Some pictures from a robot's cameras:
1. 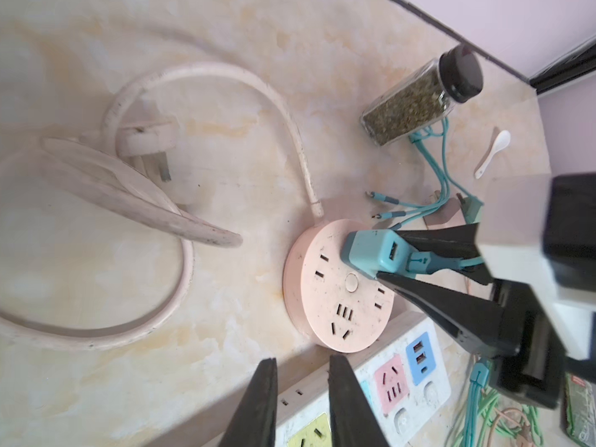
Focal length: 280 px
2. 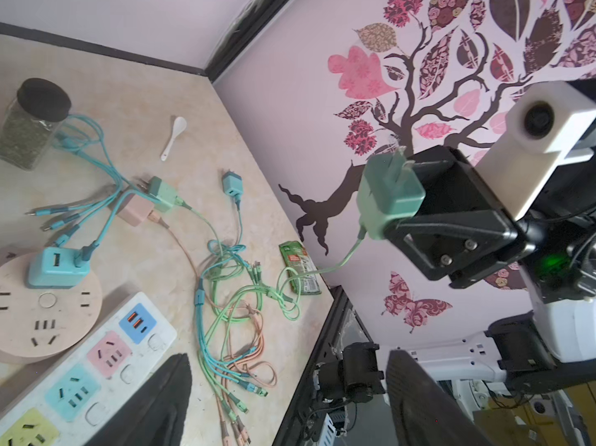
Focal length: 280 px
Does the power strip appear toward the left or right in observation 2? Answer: left
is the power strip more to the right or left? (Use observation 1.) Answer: right
